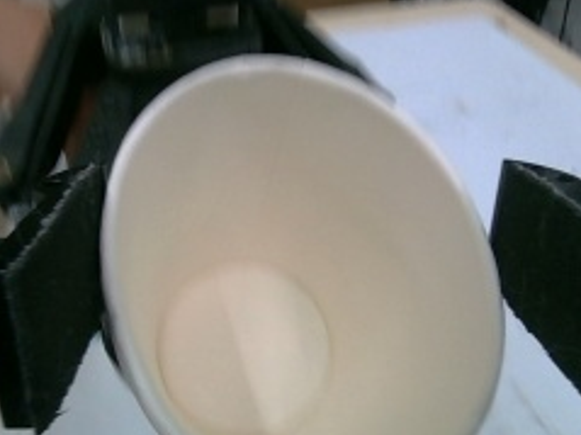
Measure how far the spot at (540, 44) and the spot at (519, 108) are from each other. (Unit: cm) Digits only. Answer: 14
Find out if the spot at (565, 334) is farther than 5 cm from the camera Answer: yes
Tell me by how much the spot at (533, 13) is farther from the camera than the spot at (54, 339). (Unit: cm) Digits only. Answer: 126
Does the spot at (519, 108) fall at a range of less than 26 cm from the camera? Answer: no
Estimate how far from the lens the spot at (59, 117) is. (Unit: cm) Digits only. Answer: 15
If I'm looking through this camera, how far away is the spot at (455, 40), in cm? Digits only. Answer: 58
